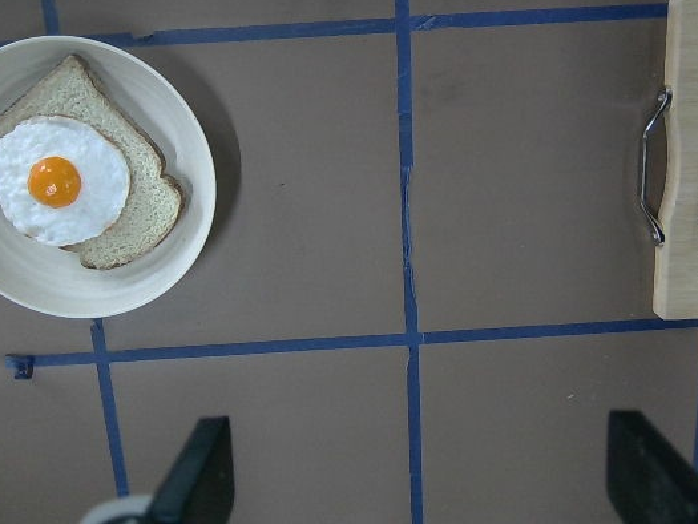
<question>What tool-frame translation puts the tip on the fried egg at (61, 177)? Use cm. Roughly is fine. Spell it out.</question>
<answer>Twenty-two centimetres to the left, five centimetres up, twenty-seven centimetres forward.</answer>
<question>Suppose you drive the end effector forward by 20 centimetres. Would you still come up short of the plate at (43, 278)?</question>
<answer>Yes.</answer>
<question>Does the plate at (43, 278) sit on the left-hand side of the gripper in this picture?</question>
<answer>Yes.</answer>
